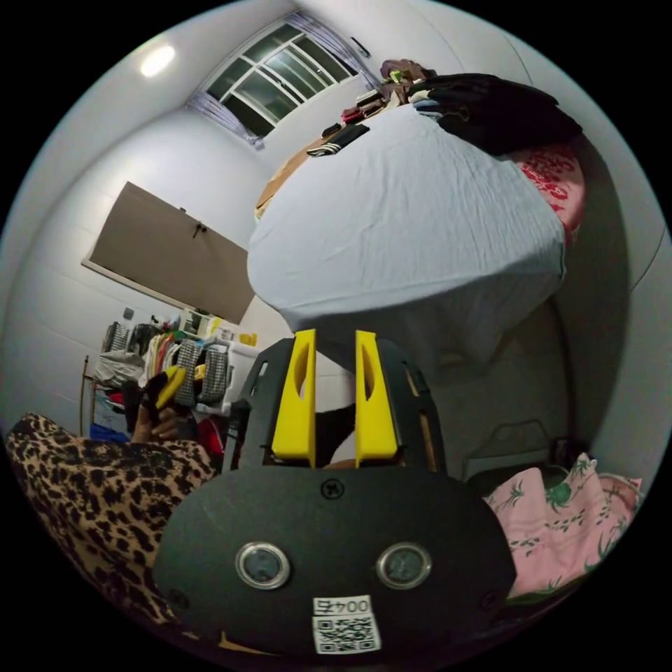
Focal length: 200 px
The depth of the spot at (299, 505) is 4.1cm.
